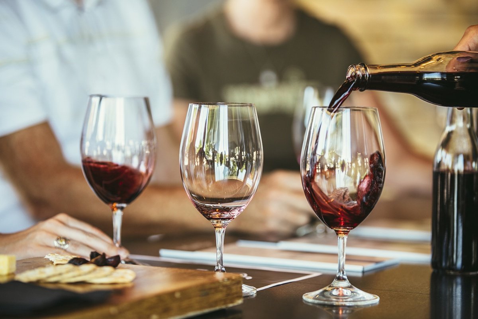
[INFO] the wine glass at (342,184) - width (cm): 8.6
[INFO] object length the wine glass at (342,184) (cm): 21.1
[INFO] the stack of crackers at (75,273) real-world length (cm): 11.4
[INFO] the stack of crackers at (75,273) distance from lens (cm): 89.6
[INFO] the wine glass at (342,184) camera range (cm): 100.0
